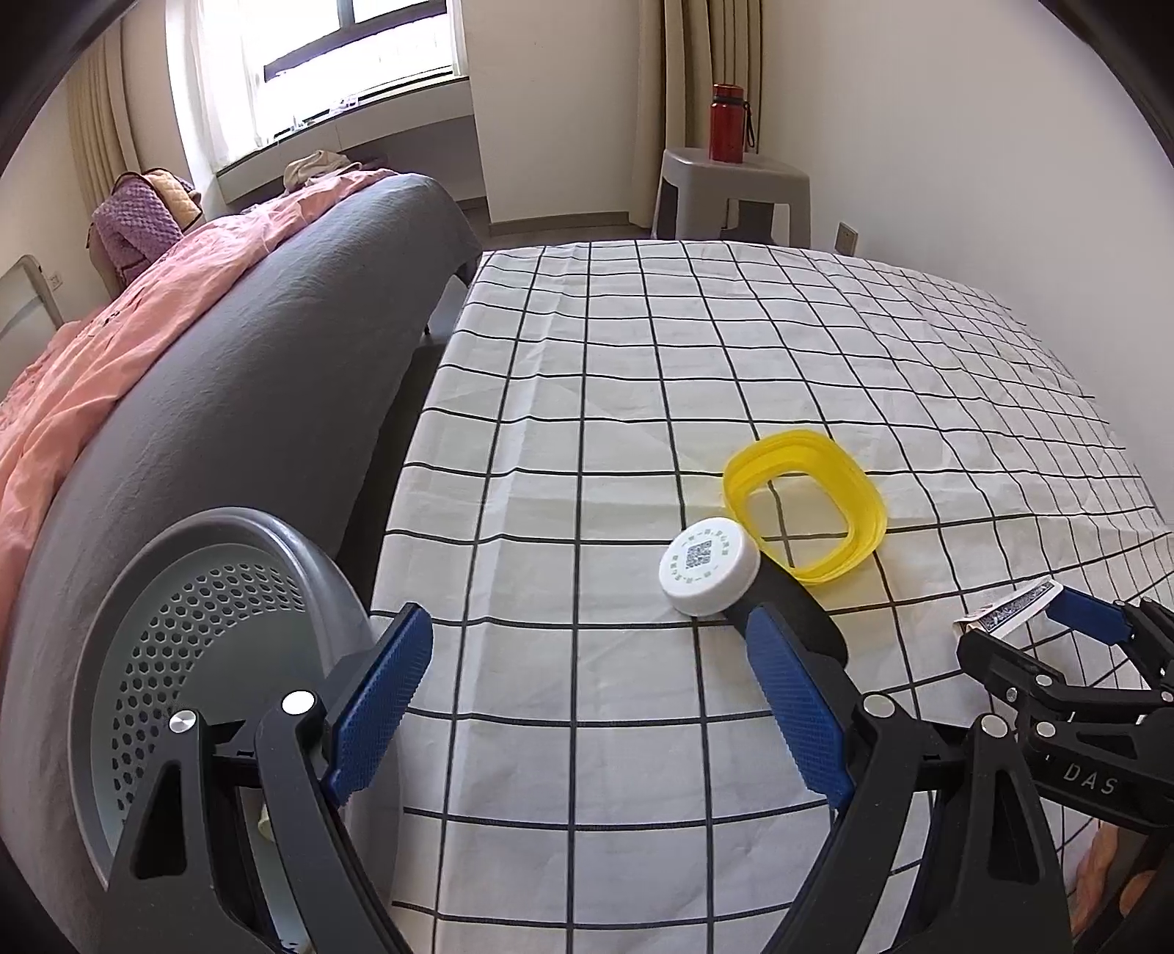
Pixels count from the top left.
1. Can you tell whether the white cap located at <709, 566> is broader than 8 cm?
no
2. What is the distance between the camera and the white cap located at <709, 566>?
roughly 15.8 cm
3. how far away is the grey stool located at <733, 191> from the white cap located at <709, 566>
roughly 86.5 cm
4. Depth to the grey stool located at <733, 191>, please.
roughly 70.1 cm
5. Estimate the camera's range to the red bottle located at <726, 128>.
roughly 65.8 cm
